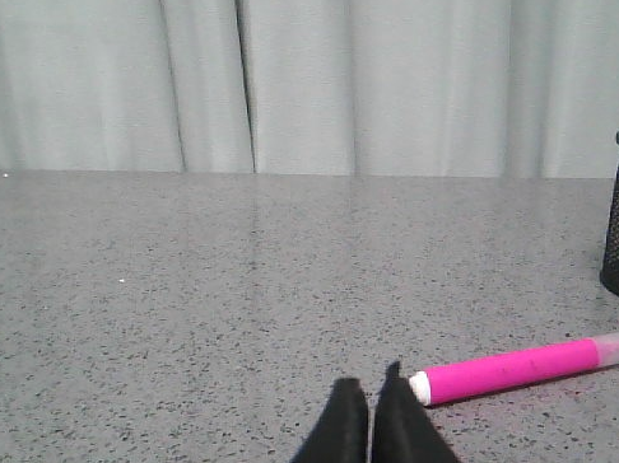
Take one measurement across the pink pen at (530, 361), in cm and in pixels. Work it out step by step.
True size ≈ 1.5 cm
Endpoints: (528, 349), (535, 381)
Size in the image = √((535 - 528)² + (381 - 349)²) = 33 px
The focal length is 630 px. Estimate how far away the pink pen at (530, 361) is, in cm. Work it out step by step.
Distance = focal length × true size / size in the image = 630 × 1.5 / 33 = 28.6 cm
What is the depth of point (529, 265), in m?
0.438
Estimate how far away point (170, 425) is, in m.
0.268
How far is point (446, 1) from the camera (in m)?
0.607
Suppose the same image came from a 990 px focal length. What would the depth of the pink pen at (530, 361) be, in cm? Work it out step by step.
Distance = focal length × true size / size in the image = 990 × 1.5 / 33 = 45.0 cm
